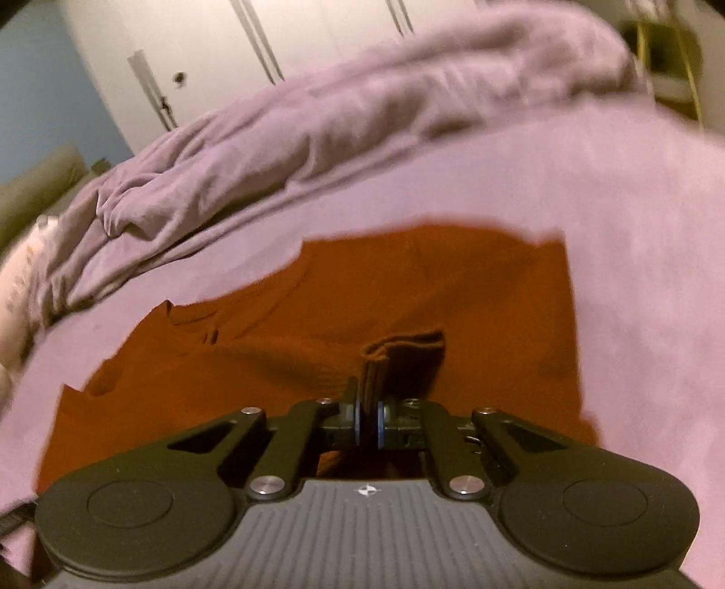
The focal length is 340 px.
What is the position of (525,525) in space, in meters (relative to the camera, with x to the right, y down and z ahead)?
(0.026, 0.036, 0.043)

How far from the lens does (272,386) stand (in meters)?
0.17

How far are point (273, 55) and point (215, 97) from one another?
45.2 centimetres

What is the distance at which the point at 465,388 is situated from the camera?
0.14 metres

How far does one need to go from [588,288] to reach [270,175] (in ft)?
1.32

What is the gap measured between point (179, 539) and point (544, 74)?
1.944 ft

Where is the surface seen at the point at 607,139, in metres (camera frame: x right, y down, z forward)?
(0.270, -0.189, 0.273)

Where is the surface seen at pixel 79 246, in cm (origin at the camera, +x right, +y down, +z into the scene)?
(-63.7, -13.6, 53.7)

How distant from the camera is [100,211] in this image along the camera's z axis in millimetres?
541

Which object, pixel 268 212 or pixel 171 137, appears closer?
pixel 268 212

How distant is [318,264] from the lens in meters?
0.27

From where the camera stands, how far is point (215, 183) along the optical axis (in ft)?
1.42

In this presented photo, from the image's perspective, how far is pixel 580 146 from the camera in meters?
0.28

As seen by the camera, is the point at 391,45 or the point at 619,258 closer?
the point at 619,258

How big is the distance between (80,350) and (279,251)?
1.321 ft

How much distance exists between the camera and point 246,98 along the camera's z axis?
2.263 ft

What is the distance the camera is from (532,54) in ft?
1.23

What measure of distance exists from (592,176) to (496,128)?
18.2 centimetres

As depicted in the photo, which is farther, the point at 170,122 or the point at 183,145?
the point at 170,122

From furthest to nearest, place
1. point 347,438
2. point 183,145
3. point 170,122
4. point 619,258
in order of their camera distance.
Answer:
point 170,122 → point 183,145 → point 619,258 → point 347,438

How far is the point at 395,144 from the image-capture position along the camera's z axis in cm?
41.0

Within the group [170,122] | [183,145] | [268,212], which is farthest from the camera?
[170,122]

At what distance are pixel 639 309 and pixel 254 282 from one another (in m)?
0.29
